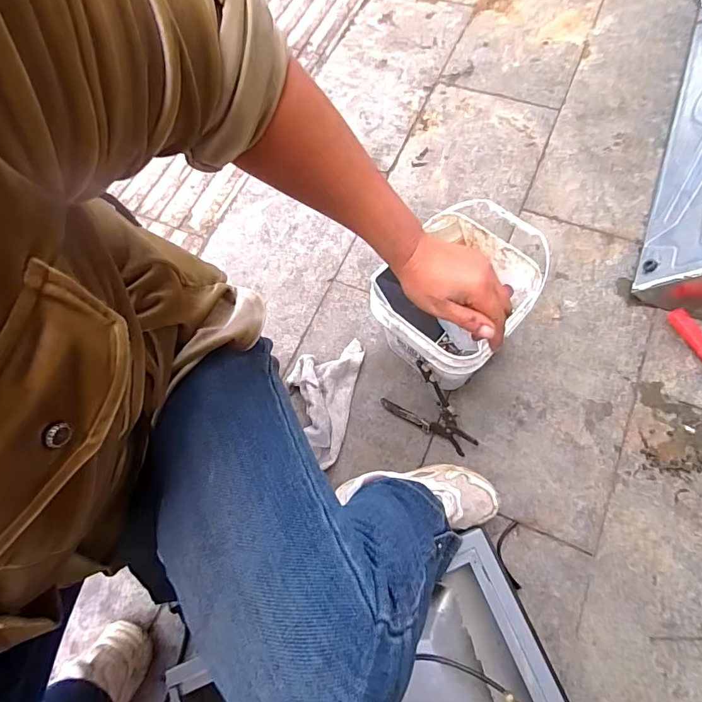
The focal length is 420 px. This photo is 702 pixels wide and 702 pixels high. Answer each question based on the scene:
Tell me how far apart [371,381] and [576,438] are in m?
0.377

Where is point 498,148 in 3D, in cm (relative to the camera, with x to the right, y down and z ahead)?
(33.9, -46.3, 96.3)

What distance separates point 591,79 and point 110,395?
4.217 feet

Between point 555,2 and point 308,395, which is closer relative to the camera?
point 308,395

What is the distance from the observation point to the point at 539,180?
921mm

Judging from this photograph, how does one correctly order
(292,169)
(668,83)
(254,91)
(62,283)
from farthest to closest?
(668,83), (292,169), (254,91), (62,283)

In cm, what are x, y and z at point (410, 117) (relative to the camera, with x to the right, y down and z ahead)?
(14.5, -55.5, 101.7)

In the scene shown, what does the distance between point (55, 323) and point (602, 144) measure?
3.738 feet

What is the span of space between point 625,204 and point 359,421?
73.5 cm

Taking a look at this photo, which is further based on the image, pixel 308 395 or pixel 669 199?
pixel 669 199

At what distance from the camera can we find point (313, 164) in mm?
316

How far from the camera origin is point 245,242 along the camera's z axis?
3.073 feet

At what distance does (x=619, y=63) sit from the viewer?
105.0 cm

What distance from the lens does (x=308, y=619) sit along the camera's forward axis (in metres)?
0.254

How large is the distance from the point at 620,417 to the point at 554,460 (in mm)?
148

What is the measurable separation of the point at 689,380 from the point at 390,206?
2.371 ft

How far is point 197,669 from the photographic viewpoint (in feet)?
1.932

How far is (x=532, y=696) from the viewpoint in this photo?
551mm

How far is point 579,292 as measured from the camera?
82.1 cm

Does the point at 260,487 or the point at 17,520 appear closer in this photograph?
the point at 17,520

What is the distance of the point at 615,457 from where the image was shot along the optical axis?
27.73 inches

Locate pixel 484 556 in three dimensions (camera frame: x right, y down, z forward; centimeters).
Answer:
(19.6, 30.1, 60.2)

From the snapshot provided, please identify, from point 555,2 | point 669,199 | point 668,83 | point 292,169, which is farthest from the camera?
point 555,2
